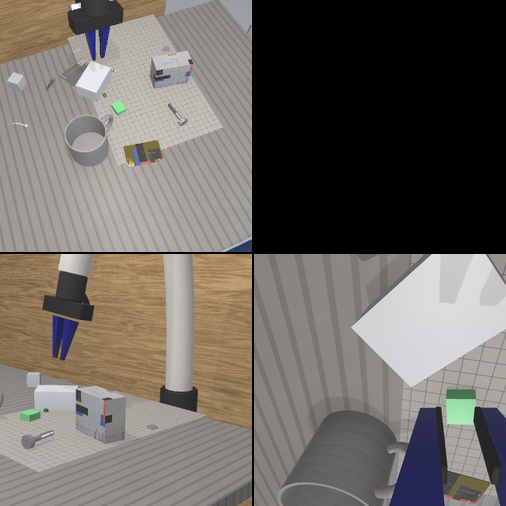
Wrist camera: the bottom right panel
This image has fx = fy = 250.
depth reading for point (332, 340)	22.5cm.
the card seen at (464, 487)/the mug seen at (344, 464) closer to camera	The mug.
the block seen at (437, 313) range from camera	14.5cm.
sensor-to-point (313, 345) distance	23.4cm.
depth at point (344, 467)	21.8cm.
point (435, 339) vs point (470, 275) depth delta	2.7cm.
point (266, 285) or point (415, 356) farther away	Point (266, 285).
spatial distance the block seen at (437, 313) to the mug seen at (344, 464)	14.7cm.
